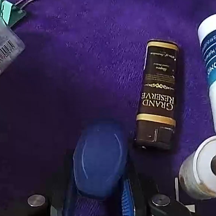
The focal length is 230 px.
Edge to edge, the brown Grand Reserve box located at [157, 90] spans 2.1 cm.
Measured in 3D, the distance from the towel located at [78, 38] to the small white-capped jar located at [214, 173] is 13.1 cm.
